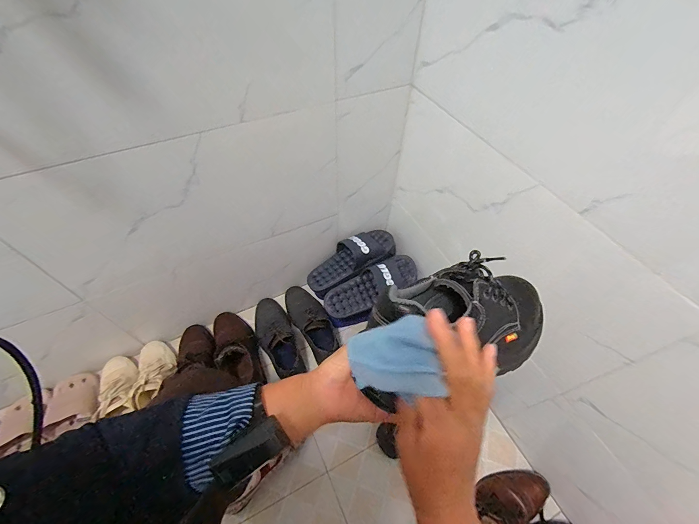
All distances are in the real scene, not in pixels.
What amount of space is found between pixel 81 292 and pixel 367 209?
690 mm

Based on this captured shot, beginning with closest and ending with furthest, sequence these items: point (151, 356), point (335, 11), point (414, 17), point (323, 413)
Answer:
point (323, 413), point (335, 11), point (414, 17), point (151, 356)

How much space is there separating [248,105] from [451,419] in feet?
1.813

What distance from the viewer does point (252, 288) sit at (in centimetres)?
92.4

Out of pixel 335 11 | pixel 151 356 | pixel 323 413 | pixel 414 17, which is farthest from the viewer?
pixel 151 356

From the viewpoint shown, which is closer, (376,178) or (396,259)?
(376,178)

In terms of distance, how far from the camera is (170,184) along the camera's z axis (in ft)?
1.908

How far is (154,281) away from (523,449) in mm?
979

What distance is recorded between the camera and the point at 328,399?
34.7 centimetres

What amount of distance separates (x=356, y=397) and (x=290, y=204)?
509 mm

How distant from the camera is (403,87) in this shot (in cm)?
63.9

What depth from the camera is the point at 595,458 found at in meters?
0.668

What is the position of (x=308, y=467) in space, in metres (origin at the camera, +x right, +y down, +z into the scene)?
(-0.098, 0.488, 0.744)

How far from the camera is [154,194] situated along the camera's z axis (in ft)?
1.917

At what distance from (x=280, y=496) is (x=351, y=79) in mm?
892

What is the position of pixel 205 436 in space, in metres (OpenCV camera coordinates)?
(-0.144, 0.175, 0.314)

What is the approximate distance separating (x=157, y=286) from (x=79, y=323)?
0.604 feet

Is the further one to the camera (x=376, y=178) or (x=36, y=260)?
(x=376, y=178)

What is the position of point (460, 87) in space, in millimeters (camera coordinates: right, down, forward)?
(190, -299, 536)

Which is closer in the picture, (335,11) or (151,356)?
(335,11)

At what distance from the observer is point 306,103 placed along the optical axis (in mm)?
581

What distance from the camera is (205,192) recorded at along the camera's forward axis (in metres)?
0.624

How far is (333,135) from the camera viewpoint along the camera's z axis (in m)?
0.651
